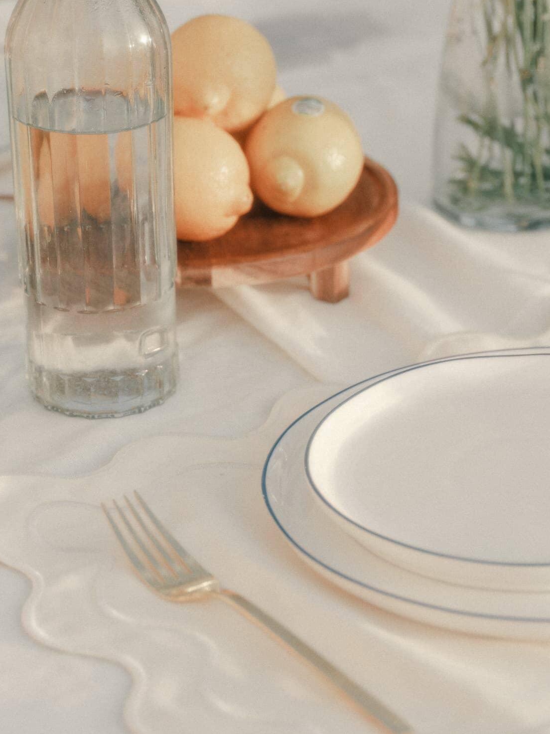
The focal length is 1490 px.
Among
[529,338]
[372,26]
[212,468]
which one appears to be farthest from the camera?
[372,26]

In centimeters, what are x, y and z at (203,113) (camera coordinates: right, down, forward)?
(-5, -17, 100)

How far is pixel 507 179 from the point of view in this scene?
1.09 m

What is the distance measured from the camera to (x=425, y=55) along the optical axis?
1.41 metres

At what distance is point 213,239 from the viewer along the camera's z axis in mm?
980

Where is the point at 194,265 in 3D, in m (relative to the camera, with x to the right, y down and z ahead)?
(-0.05, -0.06, 0.94)

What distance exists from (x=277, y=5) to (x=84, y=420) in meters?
0.79

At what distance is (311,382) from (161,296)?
11 centimetres

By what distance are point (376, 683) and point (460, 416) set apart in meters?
0.20

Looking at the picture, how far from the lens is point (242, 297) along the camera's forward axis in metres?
0.99

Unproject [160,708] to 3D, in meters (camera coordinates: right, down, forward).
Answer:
(-0.05, 0.14, 0.63)

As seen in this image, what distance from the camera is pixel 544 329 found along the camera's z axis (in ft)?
3.13

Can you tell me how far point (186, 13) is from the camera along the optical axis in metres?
1.49

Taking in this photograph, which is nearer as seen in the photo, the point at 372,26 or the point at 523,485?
the point at 523,485

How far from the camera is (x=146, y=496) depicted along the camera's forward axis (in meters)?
0.77

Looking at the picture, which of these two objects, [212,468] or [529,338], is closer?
[212,468]

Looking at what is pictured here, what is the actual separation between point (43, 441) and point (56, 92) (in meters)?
0.19

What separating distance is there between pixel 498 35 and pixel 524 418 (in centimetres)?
37

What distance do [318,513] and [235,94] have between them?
388mm

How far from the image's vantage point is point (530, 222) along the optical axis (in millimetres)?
1097

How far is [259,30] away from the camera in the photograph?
1.48 meters

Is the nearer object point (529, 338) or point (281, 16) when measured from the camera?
point (529, 338)

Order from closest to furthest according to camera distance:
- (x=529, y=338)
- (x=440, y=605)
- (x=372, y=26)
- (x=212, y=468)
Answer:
(x=440, y=605), (x=212, y=468), (x=529, y=338), (x=372, y=26)
